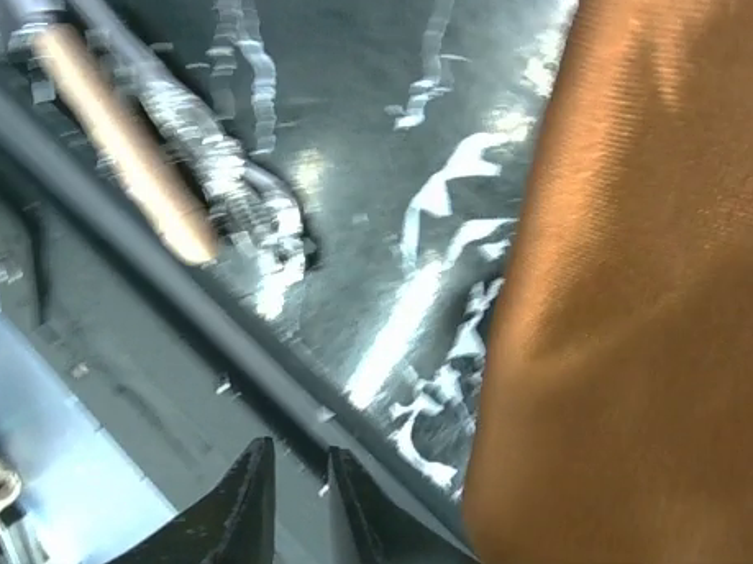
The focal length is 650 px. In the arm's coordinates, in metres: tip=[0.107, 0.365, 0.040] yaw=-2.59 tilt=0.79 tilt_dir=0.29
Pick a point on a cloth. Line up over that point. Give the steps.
Cloth: at (714, 251)
Spot straight below the gripper: (380, 396)
Offset right in the image ≈ 0.061 m
Offset up in the image ≈ 0.070 m
Image right, in the arm's axes = (cos(yaw), sin(yaw)) = (cos(-2.59), sin(-2.59)) = (-0.852, -0.524)
Image up, in the arm's axes = (-sin(yaw), cos(yaw)) = (0.524, -0.852)
Move = offset right · image right + offset up · image up = 0.061 · (-0.852, -0.524) + 0.070 · (0.524, -0.852) = (-0.015, -0.092) m
Target = tip + move = (0.107, 0.365) + (-0.015, -0.092) = (0.092, 0.273) m
Length of the move = √((-0.015)² + (-0.092)²) = 0.093 m
Lined up to begin with (within 0.02 m)? 0.093 ≥ 0.02, so no
